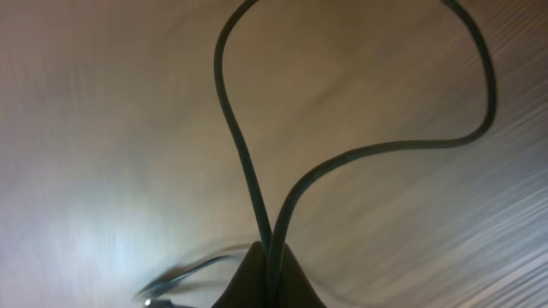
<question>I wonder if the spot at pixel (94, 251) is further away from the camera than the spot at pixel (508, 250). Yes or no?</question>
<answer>yes</answer>
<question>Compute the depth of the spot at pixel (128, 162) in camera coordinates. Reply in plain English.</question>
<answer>Along the camera's viewing axis, the spot at pixel (128, 162) is 210 mm out.</answer>
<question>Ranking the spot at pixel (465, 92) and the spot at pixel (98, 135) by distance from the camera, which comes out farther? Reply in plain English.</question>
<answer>Between the spot at pixel (98, 135) and the spot at pixel (465, 92), the one that lies farther from the camera is the spot at pixel (98, 135).</answer>
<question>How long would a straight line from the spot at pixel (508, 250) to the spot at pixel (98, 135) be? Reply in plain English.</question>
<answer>distance from the spot at pixel (508, 250) to the spot at pixel (98, 135) is roughly 302 mm</answer>
